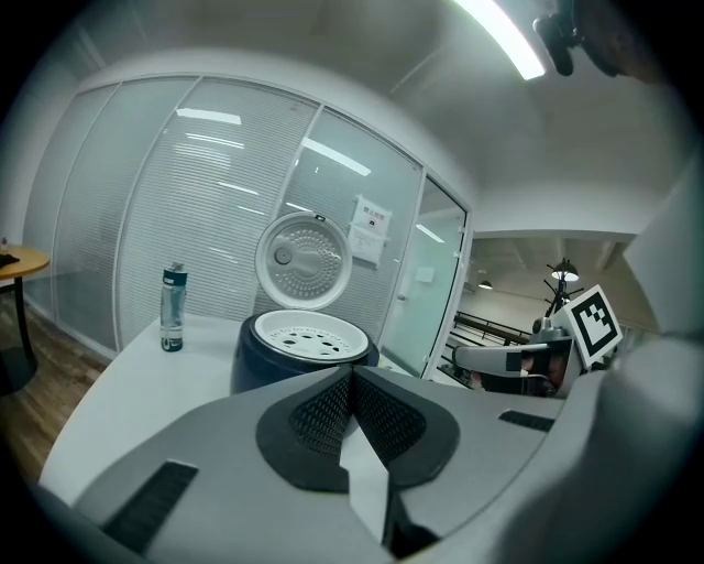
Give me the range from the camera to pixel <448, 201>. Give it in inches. 68.4 inches
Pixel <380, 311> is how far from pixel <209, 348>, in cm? 124.2 centimeters
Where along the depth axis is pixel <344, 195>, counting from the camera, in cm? 114.9 centimeters
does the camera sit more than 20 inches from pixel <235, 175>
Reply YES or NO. YES
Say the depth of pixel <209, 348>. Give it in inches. 16.9 inches
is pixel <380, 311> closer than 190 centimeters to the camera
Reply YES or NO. YES
